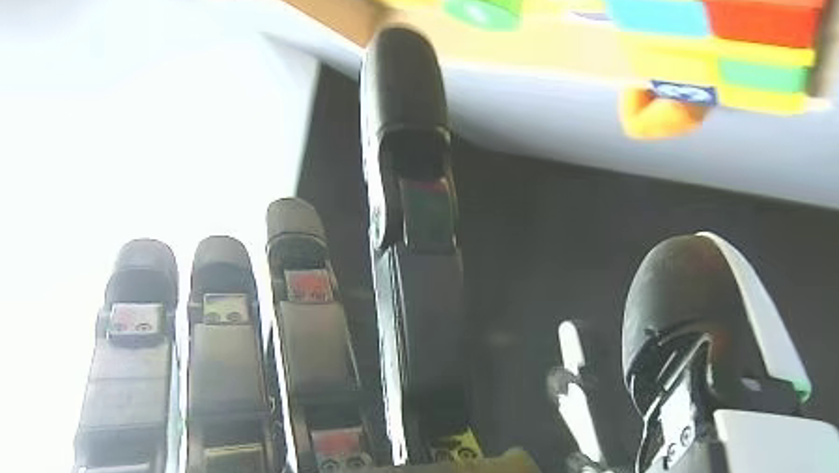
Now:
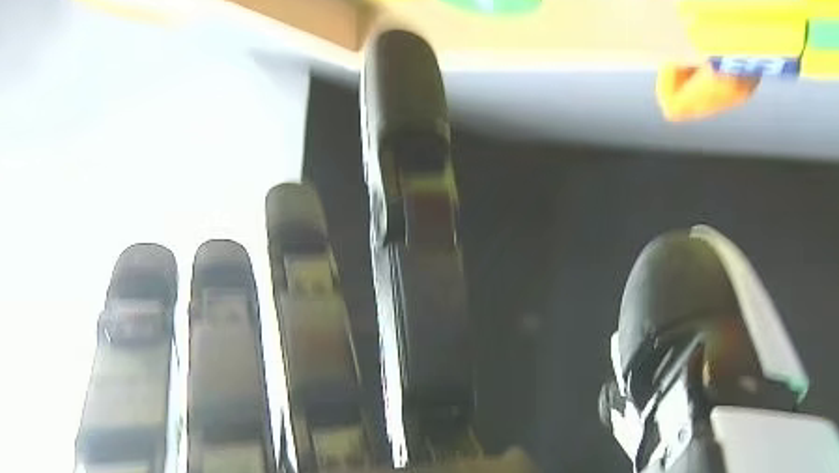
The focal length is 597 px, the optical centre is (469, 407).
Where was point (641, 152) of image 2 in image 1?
[611, 172]
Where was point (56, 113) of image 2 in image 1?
[82, 66]
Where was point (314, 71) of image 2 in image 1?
[322, 59]
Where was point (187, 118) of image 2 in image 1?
[200, 87]
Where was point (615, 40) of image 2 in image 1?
[581, 60]
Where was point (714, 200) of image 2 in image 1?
[674, 224]
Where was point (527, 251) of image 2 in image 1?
[499, 253]
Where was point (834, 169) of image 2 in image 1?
[781, 207]
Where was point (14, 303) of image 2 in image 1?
[21, 234]
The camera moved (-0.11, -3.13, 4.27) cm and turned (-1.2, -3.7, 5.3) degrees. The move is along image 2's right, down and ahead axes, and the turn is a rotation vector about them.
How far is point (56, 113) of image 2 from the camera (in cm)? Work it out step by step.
Match in image 1: (82, 66)
Lens distortion: too large to triangulate
Depth by eye ≈ 33.8 cm
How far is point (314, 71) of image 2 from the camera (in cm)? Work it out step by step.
Match in image 1: (322, 59)
Lens distortion: too large to triangulate
Depth by eye ≈ 45.0 cm
